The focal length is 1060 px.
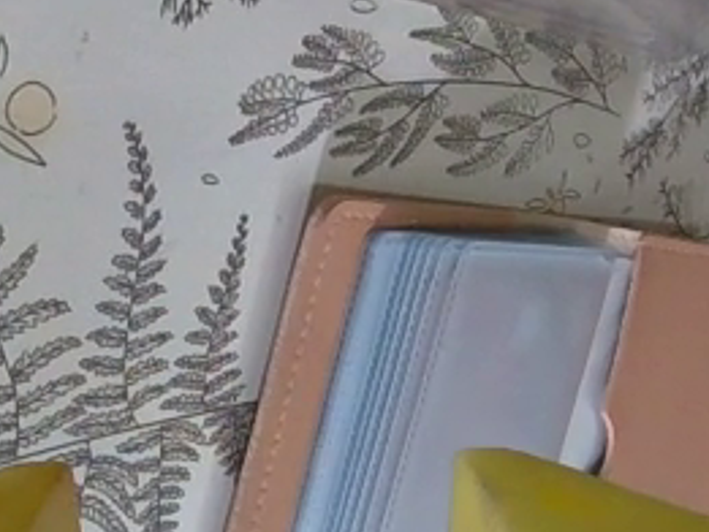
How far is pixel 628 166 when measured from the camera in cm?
25.0

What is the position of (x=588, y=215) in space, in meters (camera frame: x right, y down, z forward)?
(0.052, -0.012, 0.243)

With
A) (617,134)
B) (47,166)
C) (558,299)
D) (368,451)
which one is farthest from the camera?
(617,134)

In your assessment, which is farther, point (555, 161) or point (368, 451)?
point (555, 161)

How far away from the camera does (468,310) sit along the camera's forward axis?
19.3 centimetres

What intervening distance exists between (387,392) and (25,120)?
82 millimetres

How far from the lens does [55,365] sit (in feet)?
0.493

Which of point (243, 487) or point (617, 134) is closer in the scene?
point (243, 487)

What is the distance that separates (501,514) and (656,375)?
18.4 centimetres

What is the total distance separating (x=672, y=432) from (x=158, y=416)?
0.146 m

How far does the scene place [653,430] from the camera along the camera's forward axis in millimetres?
262

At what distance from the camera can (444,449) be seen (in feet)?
0.658

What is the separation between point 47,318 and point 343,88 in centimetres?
6.2

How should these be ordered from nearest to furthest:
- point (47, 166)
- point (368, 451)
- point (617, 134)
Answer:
1. point (47, 166)
2. point (368, 451)
3. point (617, 134)

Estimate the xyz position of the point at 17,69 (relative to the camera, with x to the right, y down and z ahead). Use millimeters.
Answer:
(-43, -25, 130)

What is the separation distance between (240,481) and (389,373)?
3.1cm

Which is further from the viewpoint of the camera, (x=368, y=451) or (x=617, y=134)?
(x=617, y=134)

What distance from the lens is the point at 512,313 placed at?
0.203 meters

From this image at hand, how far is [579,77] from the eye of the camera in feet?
0.735

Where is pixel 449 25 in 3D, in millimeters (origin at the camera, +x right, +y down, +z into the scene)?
(17, -43, 189)

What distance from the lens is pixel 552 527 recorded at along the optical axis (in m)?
0.080

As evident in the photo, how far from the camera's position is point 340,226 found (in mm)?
174

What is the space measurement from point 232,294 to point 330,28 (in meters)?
0.045
